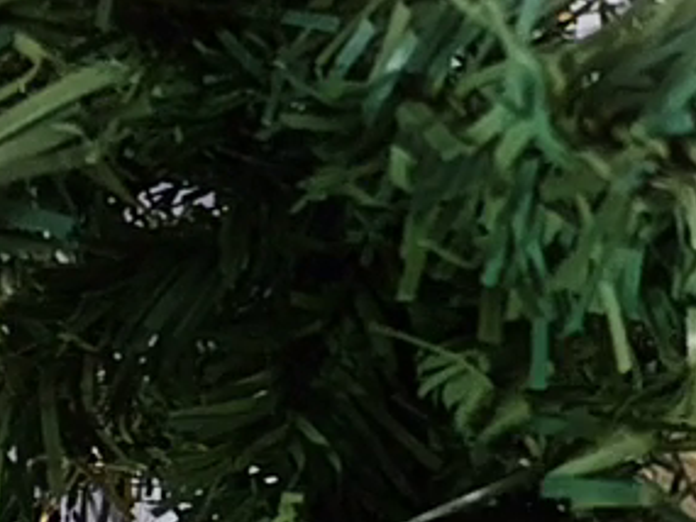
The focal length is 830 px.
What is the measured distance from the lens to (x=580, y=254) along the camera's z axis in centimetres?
6.6

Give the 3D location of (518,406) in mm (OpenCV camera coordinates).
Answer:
(16, 14, 78)

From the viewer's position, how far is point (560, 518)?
0.076m

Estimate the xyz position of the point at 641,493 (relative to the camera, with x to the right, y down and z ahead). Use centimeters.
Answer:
(2.6, 2.1, 7.0)

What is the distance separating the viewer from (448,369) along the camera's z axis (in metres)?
0.086

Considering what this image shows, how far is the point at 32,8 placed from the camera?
0.218 feet

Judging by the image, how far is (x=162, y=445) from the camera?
0.101 meters

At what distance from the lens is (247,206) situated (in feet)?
0.301

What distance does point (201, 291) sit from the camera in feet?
0.301

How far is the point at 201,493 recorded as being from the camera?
0.337ft

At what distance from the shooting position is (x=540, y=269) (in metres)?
0.069

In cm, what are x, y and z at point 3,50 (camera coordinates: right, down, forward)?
(-3.0, -1.8, 6.6)
